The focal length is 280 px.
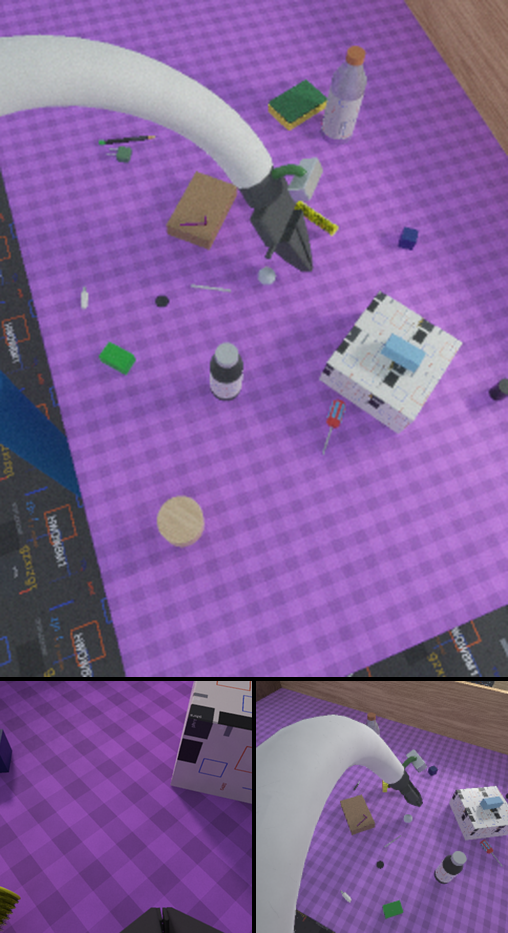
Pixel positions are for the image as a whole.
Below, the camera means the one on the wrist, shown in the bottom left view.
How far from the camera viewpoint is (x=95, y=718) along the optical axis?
0.283 m

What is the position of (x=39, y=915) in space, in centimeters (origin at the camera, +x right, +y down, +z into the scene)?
(-5.5, 6.9, 18.1)

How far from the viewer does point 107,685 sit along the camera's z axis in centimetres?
31.2

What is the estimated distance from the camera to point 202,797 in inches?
9.22

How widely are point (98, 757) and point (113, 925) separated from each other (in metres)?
0.143

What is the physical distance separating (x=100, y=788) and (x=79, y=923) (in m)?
0.107

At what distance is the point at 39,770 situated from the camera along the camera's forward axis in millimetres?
245

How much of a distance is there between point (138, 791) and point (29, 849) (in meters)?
0.097

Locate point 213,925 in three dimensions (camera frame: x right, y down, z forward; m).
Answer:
(0.056, 0.076, 0.180)

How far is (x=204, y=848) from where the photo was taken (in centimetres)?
20.9

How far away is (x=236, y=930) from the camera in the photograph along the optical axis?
17.9 centimetres

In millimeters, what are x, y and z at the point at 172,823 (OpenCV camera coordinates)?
(37, 13, 220)

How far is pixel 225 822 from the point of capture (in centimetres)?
22.2

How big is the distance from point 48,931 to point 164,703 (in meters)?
0.240

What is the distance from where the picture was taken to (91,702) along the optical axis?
29.6 cm

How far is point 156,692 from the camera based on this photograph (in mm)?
308
